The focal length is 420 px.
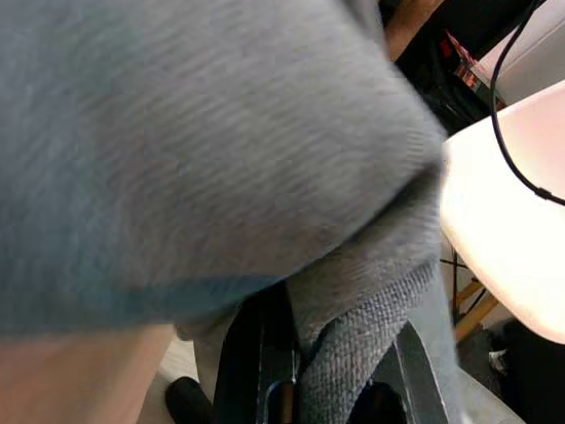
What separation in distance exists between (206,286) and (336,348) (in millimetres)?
21

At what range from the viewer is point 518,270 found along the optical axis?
75.0 cm

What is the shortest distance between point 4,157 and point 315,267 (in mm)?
46

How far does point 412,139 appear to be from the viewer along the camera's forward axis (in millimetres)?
60

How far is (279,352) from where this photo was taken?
0.216 ft

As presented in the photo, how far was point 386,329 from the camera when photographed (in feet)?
0.20

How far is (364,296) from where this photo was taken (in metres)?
0.06

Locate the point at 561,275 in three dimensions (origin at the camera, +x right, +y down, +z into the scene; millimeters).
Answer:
(514, 117, 775)

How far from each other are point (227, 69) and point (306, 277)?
3.3 cm

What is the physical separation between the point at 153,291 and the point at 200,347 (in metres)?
0.04

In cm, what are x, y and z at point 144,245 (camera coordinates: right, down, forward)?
(-1.9, 0.5, 5.8)

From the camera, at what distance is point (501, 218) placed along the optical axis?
31.43 inches

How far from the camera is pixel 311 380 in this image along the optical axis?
0.205ft

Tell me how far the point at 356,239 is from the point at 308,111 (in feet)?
0.07

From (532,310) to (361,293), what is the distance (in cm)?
79.6

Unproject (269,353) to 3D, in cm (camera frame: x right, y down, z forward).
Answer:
(-0.2, 2.2, 6.5)

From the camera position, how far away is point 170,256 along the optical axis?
0.194 feet

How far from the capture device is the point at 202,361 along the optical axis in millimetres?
104
